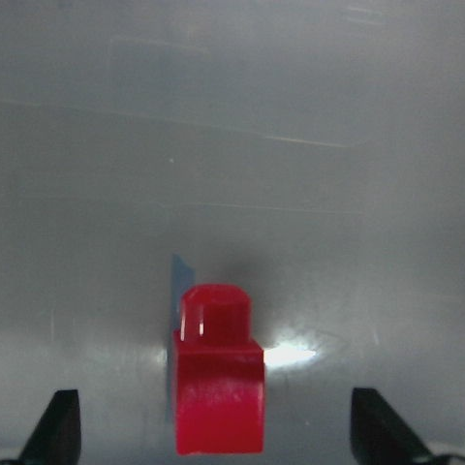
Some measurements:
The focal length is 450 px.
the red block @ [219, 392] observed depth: 6 inches
